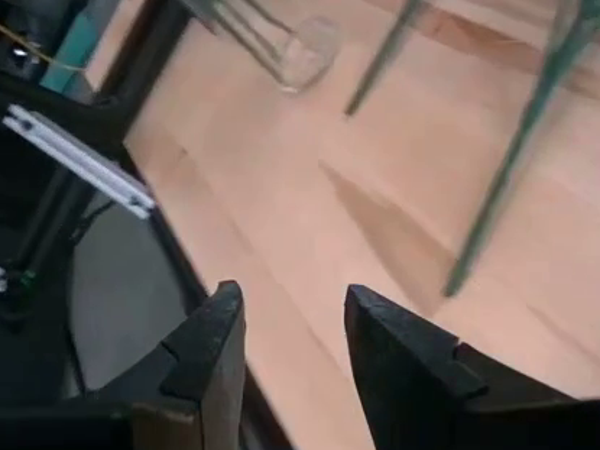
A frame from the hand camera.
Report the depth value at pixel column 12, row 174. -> 2341 millimeters.
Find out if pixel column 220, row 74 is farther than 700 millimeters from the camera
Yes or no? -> No.
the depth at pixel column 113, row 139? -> 458 millimeters.
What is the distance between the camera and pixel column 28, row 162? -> 2454 millimeters.
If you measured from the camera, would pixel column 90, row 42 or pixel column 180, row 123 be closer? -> Pixel column 180, row 123.
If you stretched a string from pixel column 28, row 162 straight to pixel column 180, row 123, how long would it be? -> 2497 millimeters.
